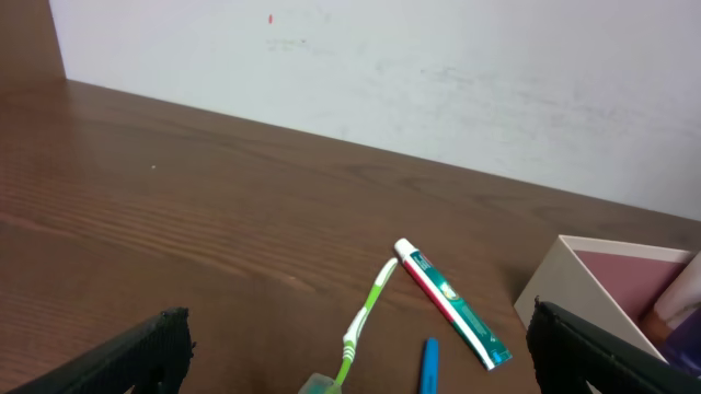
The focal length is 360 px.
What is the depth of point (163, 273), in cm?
30.5
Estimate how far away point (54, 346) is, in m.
0.236
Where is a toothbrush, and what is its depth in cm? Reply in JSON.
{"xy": [352, 335], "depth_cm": 27.9}
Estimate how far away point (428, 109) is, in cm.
58.1
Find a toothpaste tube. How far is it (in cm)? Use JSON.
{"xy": [487, 346], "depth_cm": 29.2}
